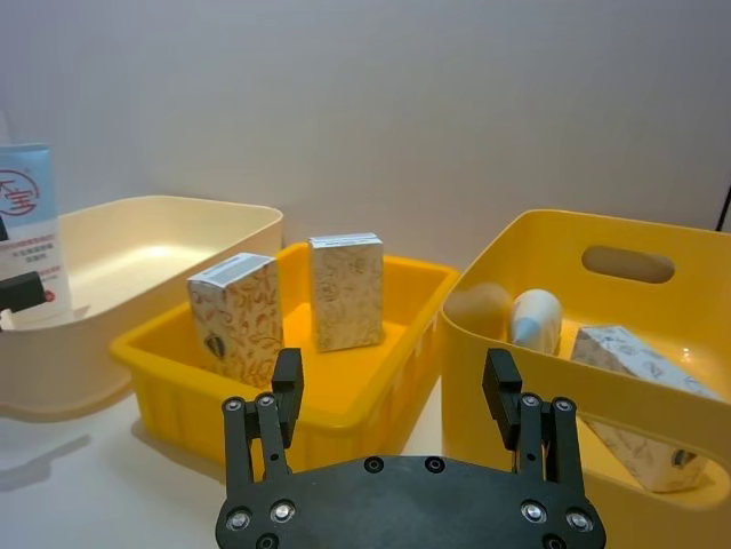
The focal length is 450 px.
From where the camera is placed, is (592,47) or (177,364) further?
(592,47)

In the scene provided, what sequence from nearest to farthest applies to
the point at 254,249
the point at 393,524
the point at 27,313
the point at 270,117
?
the point at 393,524, the point at 27,313, the point at 254,249, the point at 270,117

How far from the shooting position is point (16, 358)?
0.295 metres

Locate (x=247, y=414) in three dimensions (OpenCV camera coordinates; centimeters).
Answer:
(-3.9, 4.6, 14.7)

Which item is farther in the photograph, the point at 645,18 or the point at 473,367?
the point at 645,18

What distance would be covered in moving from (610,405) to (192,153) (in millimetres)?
579

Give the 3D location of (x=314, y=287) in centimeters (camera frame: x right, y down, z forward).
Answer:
(-4.5, 1.1, 38.5)

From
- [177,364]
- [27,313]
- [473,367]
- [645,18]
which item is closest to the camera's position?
[473,367]

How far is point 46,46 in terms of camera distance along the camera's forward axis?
635 millimetres

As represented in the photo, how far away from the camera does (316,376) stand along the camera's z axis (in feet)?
1.235

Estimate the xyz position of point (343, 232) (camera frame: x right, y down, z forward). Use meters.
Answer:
(-0.030, -0.051, 0.556)

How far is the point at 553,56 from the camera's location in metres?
0.406

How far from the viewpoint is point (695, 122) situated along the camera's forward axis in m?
0.384

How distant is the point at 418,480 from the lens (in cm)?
11.5

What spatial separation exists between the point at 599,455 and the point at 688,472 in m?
0.052

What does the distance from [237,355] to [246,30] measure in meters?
0.388

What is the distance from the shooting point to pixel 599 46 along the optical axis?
391 millimetres

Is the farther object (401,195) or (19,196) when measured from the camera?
(401,195)

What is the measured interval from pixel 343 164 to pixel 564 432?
431 millimetres

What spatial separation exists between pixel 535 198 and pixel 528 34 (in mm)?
152

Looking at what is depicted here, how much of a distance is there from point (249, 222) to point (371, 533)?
1.731 feet

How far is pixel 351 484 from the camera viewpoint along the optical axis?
11.4 centimetres

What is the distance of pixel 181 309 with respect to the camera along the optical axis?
1.100 feet
